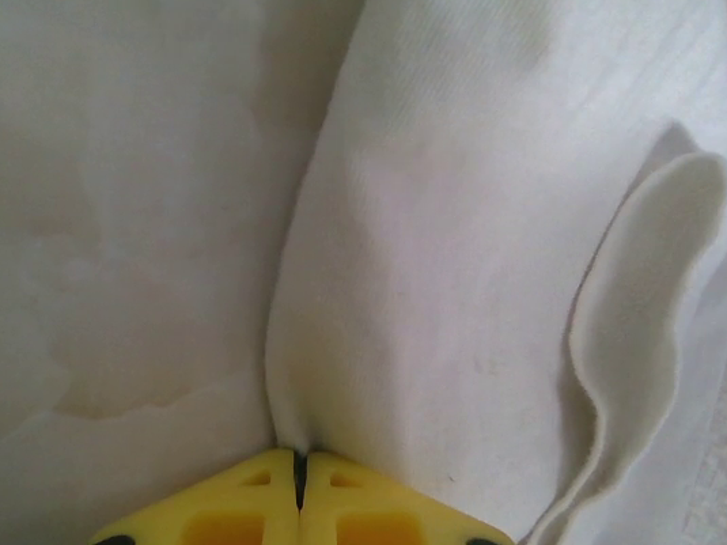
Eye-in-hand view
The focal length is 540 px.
The cloth at <94, 125> — left of the gripper or not?
Answer: Yep
